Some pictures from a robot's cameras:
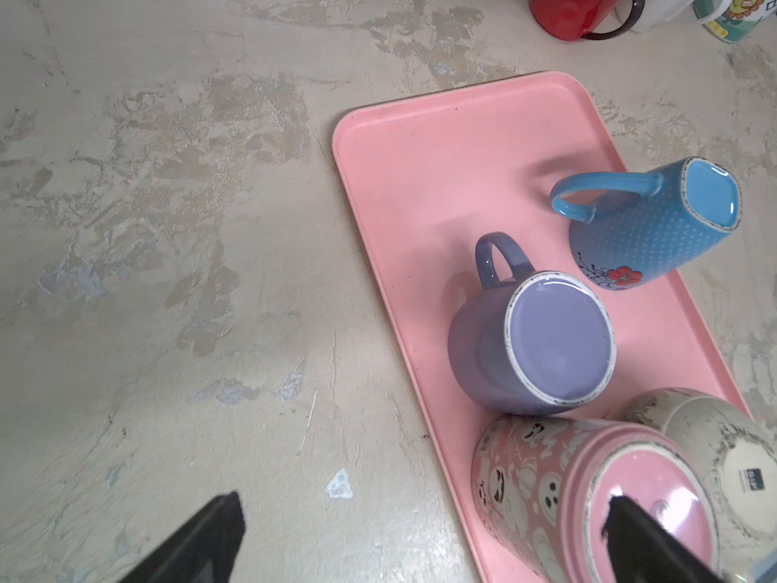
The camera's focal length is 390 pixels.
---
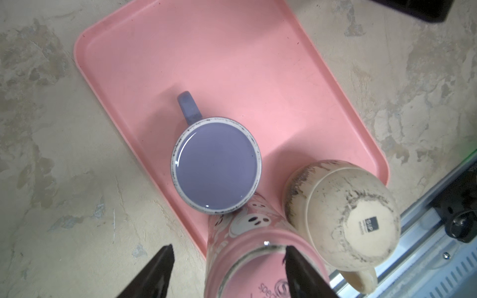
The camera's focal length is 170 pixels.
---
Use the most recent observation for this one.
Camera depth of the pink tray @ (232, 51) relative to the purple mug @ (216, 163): farther.
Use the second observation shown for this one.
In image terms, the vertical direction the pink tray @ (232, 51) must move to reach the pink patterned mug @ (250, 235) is down.
